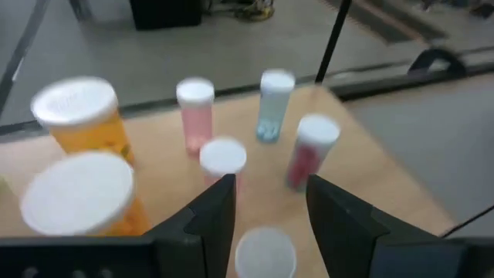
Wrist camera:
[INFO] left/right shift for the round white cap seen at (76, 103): Left: 11.6 centimeters.
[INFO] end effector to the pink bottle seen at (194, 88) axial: 8.3 centimeters.
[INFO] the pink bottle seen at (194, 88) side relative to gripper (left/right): Left.
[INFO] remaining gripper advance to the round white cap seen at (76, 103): 5.3 centimeters.
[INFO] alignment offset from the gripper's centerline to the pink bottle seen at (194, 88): Left: 4.9 centimeters, then up: 3.0 centimeters.
